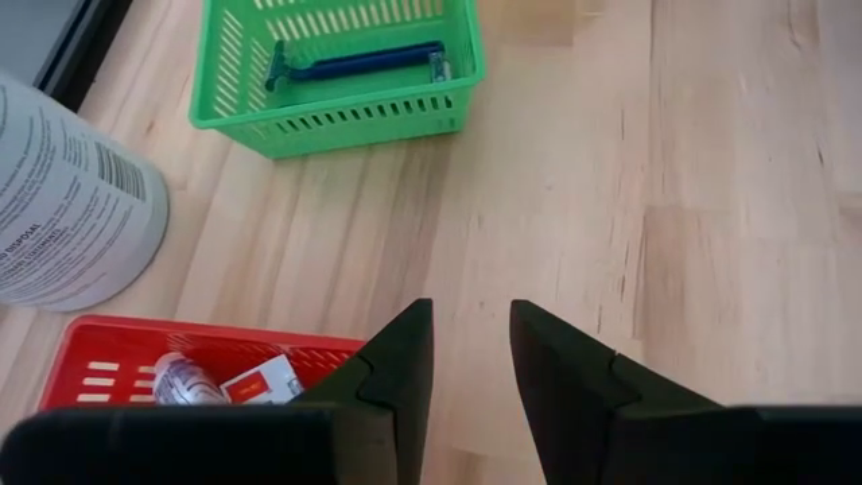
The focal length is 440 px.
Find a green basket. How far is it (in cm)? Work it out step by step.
Position in the image: (336, 115)
Edges: (195, 79), (481, 79)
Size in pixels = 481 - 195 = 286 px
True size ~ 14.9 cm
Depth = focal length * true size / size in pixels = 440 * 14.9 / 286 = 22.9 cm
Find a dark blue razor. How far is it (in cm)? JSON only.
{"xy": [364, 61], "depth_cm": 27.5}
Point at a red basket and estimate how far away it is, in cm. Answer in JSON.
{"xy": [93, 364], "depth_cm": 19.5}
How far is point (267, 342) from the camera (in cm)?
17.5
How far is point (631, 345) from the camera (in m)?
0.209
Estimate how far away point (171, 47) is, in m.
0.316
